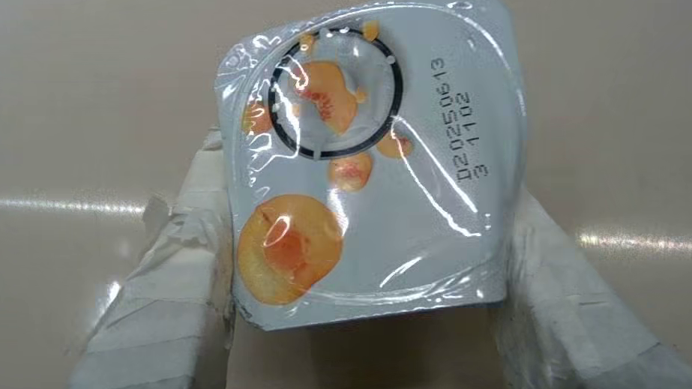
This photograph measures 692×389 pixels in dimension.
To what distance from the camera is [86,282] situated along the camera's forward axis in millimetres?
144

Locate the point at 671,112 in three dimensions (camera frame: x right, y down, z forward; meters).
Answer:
(0.099, -0.025, 0.154)

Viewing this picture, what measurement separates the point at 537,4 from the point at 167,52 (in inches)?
5.08

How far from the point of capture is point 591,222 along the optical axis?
0.473 feet

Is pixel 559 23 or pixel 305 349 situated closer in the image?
pixel 305 349

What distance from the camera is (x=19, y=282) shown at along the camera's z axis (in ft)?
0.475

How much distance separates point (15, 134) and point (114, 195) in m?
0.046

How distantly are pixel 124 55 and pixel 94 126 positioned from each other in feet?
0.094

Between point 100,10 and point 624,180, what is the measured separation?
0.619ft

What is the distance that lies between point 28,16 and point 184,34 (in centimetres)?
6.4

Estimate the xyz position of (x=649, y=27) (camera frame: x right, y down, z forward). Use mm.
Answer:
(99, -54, 163)

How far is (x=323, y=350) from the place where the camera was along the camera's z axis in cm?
13.9

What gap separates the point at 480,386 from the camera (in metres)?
0.135

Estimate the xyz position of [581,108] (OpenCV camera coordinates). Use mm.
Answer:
(73, -27, 155)

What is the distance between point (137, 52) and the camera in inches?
6.67

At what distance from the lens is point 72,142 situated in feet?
0.523

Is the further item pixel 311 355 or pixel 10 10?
pixel 10 10

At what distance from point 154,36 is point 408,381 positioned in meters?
0.144

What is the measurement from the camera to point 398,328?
140 mm

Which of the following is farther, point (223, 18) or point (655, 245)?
point (223, 18)

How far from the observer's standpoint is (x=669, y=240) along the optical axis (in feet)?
0.464
